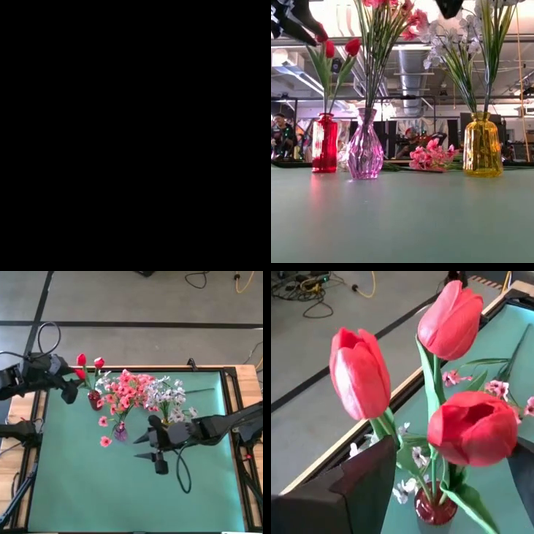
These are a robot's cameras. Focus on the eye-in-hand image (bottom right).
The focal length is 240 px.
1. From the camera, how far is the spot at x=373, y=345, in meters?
Maybe 0.118 meters.
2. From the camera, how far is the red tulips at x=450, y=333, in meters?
Maybe 0.139 meters.
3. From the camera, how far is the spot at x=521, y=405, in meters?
Maybe 0.474 meters.
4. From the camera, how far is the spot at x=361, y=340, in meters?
Maybe 0.119 meters.
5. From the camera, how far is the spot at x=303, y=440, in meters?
Maybe 1.523 meters.
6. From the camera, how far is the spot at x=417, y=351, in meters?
Maybe 1.913 meters.
